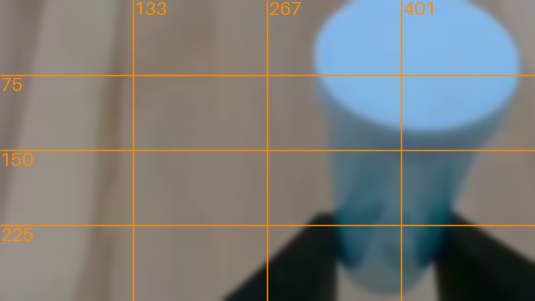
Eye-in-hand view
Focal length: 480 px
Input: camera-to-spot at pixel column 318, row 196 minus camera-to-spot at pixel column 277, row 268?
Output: ~0.113 metres
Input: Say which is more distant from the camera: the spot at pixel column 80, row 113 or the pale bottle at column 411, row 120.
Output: the spot at pixel column 80, row 113
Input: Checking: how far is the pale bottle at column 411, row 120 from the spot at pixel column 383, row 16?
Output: ~0.018 metres
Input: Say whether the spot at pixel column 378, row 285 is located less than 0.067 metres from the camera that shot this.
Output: nope
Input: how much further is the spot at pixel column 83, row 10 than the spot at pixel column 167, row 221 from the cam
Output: ~0.075 metres
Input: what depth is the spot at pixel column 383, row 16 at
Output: ~0.064 metres
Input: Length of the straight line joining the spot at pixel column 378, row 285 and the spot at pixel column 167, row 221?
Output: ~0.118 metres
